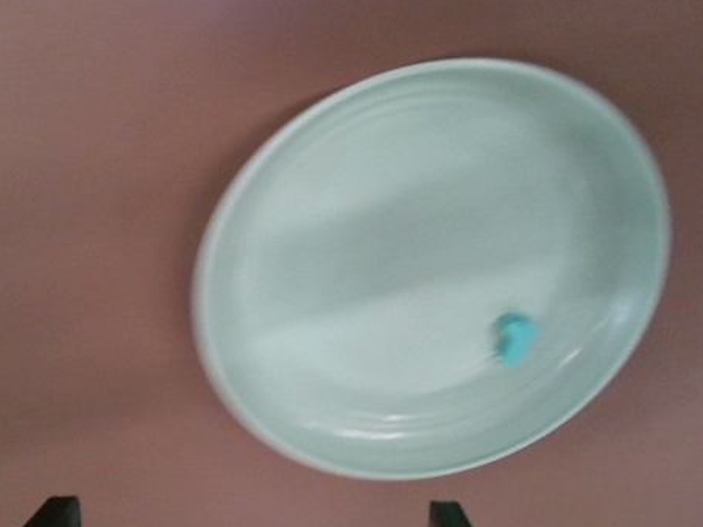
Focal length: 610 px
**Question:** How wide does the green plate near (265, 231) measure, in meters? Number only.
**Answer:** 0.20

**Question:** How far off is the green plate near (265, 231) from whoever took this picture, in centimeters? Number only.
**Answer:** 25

